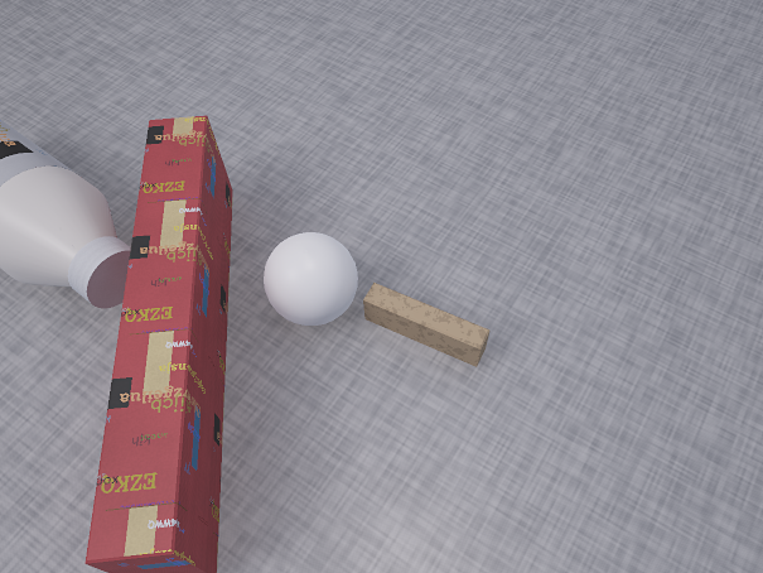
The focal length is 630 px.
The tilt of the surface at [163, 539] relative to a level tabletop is 0°.
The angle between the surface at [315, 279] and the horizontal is 36°.
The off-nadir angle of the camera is 33°.
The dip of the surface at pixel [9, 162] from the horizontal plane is 14°.
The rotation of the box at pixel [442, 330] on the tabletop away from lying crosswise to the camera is 27°.
